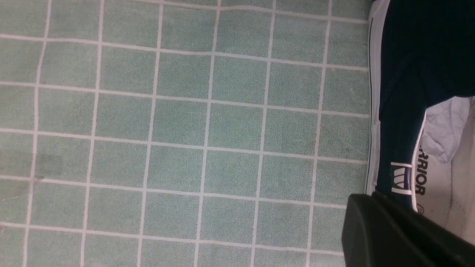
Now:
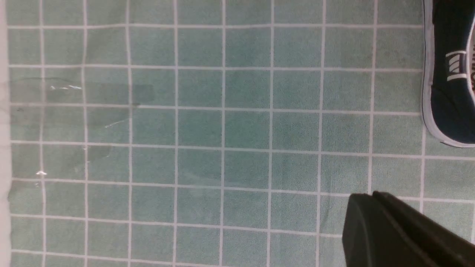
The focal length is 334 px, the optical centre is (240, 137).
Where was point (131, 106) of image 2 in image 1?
[32, 179]
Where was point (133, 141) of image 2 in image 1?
[31, 222]
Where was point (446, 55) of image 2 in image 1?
[391, 163]
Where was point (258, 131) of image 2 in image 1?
[186, 218]
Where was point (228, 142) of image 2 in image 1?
[147, 229]
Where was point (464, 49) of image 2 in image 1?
[410, 162]
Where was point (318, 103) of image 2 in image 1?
[255, 189]
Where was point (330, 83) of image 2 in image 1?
[268, 169]
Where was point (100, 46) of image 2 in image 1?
out of view
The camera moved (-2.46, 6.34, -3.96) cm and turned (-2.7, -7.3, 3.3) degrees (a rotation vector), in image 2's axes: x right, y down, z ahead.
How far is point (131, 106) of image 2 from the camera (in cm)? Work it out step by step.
Same point in image 1: (32, 179)
Lens distortion: small
Corrected for the turn = (32, 179) rotated by (2.7, 7.3, -3.3) degrees = (90, 171)
Shift in y = 171 − 106 = 65 px
Pixels from centre = 171 − 137 = 34 px
Depth = (focal length × move down − pixels from centre × move ahead) / shift = (334 × 6.34 − 34 × (-3.96)) / 65 = (2117.56 − (-134.64)) / 65 = 2252.2 / 65 = 34.6 cm
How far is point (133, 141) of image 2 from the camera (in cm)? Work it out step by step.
Same point in image 1: (31, 222)
Lens distortion: small
Corrected for the turn = (31, 222) rotated by (2.7, 7.3, -3.3) degrees = (92, 210)
Shift in y = 210 − 141 = 69 px
Pixels from centre = 210 − 137 = 73 px
Depth = (focal length × move down − pixels from centre × move ahead) / shift = (334 × 6.34 − 73 × (-3.96)) / 69 = (2117.56 − (-289.08)) / 69 = 2406.64 / 69 = 34.9 cm
